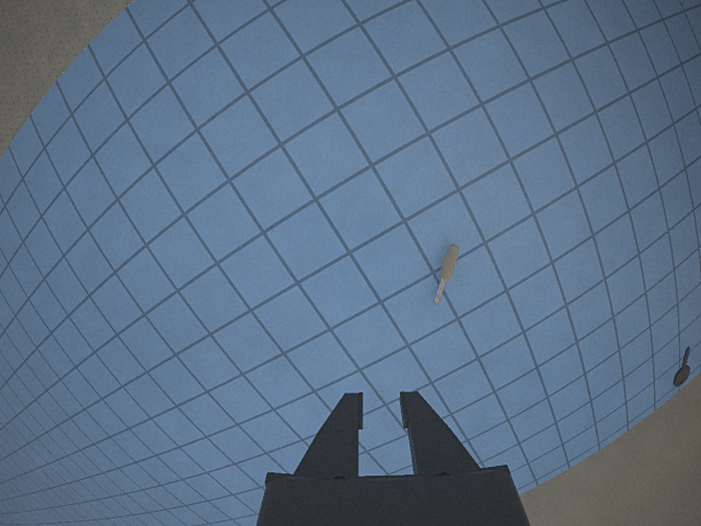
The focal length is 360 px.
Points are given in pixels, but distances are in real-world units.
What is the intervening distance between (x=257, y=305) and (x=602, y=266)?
9.85 inches

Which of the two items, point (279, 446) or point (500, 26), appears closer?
point (500, 26)

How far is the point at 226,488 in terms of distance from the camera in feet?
0.981

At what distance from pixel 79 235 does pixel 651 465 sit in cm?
77.6

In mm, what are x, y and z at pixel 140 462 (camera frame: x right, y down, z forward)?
(-218, 208, 294)

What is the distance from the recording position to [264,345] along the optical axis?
0.244m

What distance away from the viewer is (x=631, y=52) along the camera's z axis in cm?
17.4

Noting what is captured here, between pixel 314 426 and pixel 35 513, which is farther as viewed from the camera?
pixel 35 513

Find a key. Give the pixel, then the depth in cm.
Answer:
(682, 370), 25.6 cm

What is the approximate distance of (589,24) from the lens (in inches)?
6.75

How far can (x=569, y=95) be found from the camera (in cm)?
18.9

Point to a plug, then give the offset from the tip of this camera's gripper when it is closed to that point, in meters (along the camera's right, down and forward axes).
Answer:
(446, 270), offset (0.044, -0.061, 0.049)

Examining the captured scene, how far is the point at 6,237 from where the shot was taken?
22.0cm

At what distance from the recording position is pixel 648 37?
0.554 ft

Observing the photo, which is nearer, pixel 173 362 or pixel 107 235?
pixel 107 235

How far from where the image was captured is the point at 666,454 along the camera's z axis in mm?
365

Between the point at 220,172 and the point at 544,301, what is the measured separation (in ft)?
0.770

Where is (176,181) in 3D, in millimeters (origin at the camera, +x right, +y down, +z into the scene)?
(-110, -52, 209)

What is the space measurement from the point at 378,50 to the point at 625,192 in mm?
198
